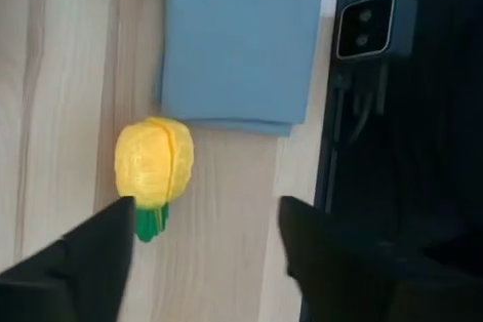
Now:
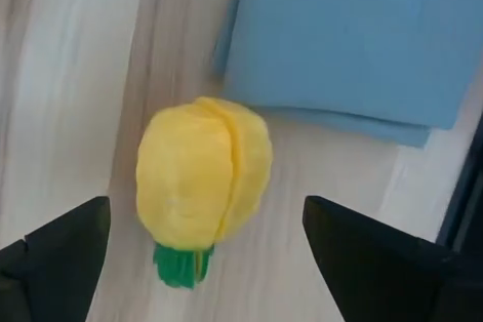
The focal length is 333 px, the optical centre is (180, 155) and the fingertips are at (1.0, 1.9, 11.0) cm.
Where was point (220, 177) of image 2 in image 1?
[164, 159]
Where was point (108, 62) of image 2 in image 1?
[88, 102]
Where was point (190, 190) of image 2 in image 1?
[148, 168]
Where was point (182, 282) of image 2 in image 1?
[151, 234]
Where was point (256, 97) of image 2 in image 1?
[182, 112]
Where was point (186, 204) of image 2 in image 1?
[146, 177]
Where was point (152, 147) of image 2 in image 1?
[123, 146]
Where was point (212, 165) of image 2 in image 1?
[158, 153]
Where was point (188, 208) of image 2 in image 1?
[148, 179]
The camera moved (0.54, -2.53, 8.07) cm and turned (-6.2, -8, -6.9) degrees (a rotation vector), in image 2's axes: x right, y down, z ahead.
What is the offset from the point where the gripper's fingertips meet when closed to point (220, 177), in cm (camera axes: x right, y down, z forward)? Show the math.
Match in image 1: (164, 159)
Lens distortion: small
Without the rotation = (164, 159) rotated by (6.2, 8, 6.9) degrees = (212, 124)
Parallax in y = 124 − 177 = -53 px
Pixels from centre = 124 − 155 = -31 px
Depth = (focal length × move down − pixels from centre × move ahead) ÷ parallax = (333 × (-2.53) − (-31) × 8.07) ÷ (-53) = (-842.49 − (-250.17)) ÷ (-53) = -592.32 ÷ (-53) = 11.2 cm
Right of the camera = (x − centre x) × depth ÷ focal length = (220 − 180) × 11.2 ÷ 333 = 1.3 cm
Down from the camera = (y − centre y) × depth ÷ focal length = (177 − 155) × 11.2 ÷ 333 = 0.7 cm
Offset = (right, down, depth) − fingertips = (1.3, 0.7, 11.2) − (1.0, 1.9, 11.0) = (0.3, -1.2, 0.2) cm
Would closing now pinch that exact spot? maybe
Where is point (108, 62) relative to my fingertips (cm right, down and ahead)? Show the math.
Match in image 1: (88, 102)
Lens distortion: small
Without the rotation = (88, 102) rotated by (6.2, 8, 6.9) degrees = (144, 58)
Parallax in x = 144 − 108 = 36 px
Pixels from centre = 144 − 180 = -36 px
Depth = (focal length × move right − pixels from centre × move ahead) ÷ parallax = (333 × 0.54 − (-36) × 8.07) ÷ 36 = (179.82 − (-290.52)) ÷ 36 = 470.34 ÷ 36 = 13.1 cm
Right of the camera = (x − centre x) × depth ÷ focal length = (108 − 180) × 13.1 ÷ 333 = -2.8 cm
Down from the camera = (y − centre y) × depth ÷ focal length = (62 − 155) × 13.1 ÷ 333 = -3.7 cm
Offset = (right, down, depth) − fingertips = (-2.8, -3.7, 13.1) − (1.0, 1.9, 11.0) = (-3.8, -5.6, 2.1) cm
Would closing now pinch that exact spot? no
